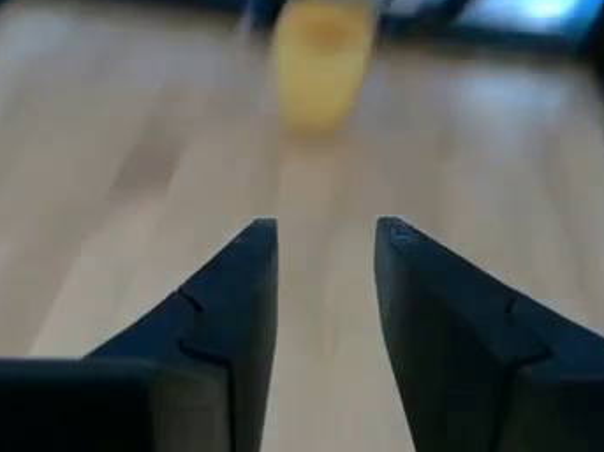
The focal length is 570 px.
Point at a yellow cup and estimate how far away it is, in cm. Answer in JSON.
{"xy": [326, 21], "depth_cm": 50.4}
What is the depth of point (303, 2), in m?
0.511
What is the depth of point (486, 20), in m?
0.688
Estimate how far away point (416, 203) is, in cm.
48.8
